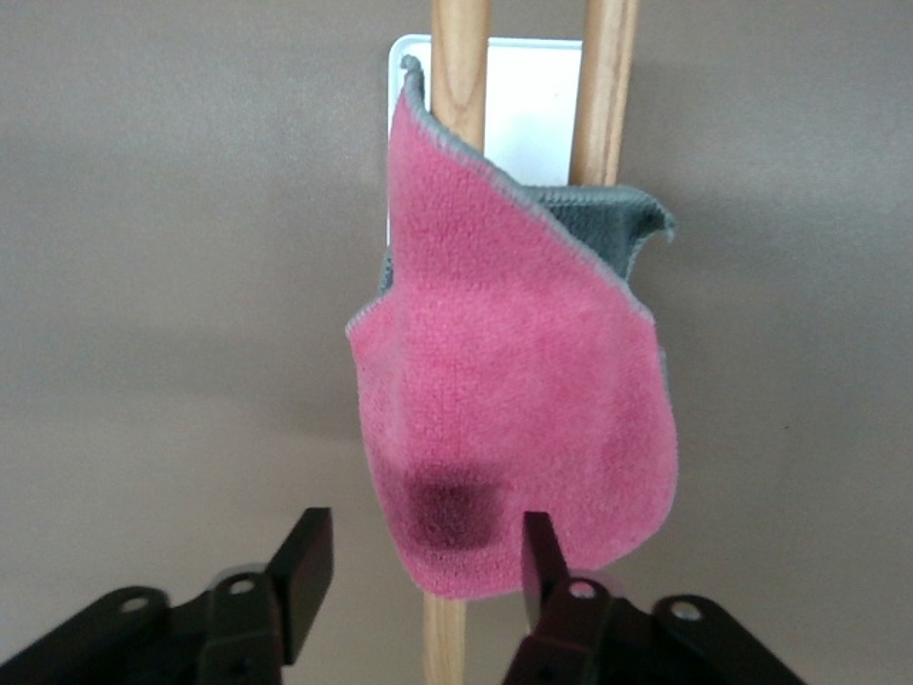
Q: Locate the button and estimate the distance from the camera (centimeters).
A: no button visible
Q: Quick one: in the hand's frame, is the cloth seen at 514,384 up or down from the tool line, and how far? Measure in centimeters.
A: 5.2 up
